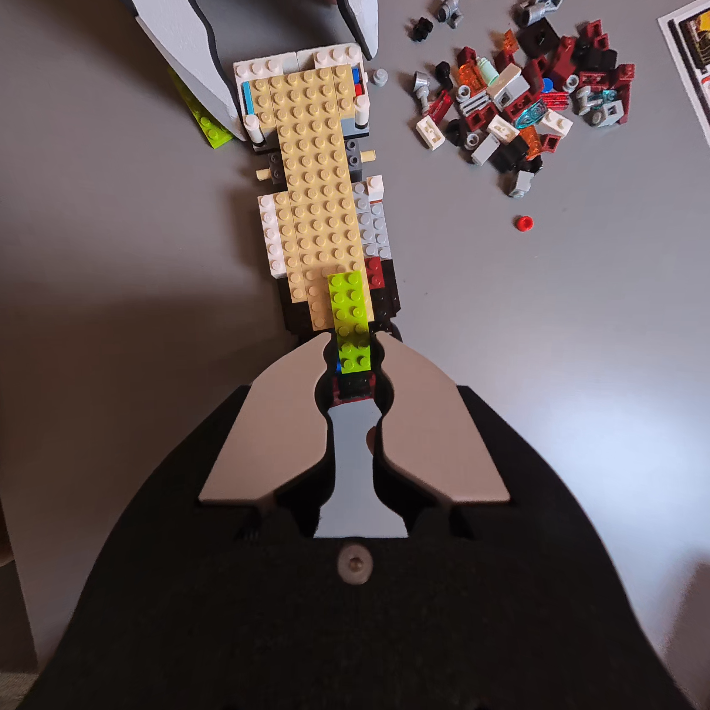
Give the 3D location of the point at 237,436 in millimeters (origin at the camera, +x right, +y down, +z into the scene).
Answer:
(-31, 21, 77)

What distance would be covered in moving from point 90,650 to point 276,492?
0.108 ft

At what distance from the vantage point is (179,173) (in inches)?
6.67

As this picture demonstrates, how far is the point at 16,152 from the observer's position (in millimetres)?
168

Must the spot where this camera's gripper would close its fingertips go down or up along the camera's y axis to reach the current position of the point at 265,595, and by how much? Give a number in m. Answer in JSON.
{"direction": "down", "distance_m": 0.045}

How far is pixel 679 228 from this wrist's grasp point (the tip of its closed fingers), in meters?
0.199

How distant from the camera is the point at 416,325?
17.3cm

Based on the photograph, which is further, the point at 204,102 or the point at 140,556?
the point at 204,102

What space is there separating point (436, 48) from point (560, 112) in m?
0.079

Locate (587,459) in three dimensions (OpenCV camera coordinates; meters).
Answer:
(0.137, 0.062, 0.176)

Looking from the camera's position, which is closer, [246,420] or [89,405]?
[246,420]

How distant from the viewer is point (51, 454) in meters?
0.175

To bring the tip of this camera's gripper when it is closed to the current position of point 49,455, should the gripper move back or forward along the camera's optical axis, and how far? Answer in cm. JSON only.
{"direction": "forward", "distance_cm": 3.1}

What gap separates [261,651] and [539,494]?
0.058 m

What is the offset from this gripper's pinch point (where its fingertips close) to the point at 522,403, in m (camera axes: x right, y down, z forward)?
(0.098, 0.037, 0.031)

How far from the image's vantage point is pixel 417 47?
0.167 meters

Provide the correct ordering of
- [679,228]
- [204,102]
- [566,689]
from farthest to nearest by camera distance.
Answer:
[679,228] → [204,102] → [566,689]

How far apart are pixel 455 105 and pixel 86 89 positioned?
0.682ft

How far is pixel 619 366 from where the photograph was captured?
17.4 cm

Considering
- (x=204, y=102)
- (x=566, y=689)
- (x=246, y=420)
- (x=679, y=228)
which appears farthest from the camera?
(x=679, y=228)

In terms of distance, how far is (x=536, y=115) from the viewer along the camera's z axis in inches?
6.47

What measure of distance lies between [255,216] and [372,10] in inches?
4.27

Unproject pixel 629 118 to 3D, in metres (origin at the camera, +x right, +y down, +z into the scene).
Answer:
(0.155, -0.133, 0.168)

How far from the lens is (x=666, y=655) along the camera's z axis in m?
0.180

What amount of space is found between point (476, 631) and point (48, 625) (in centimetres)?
27.2

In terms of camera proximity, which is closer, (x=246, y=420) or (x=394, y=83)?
(x=246, y=420)

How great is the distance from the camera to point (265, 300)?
0.172m
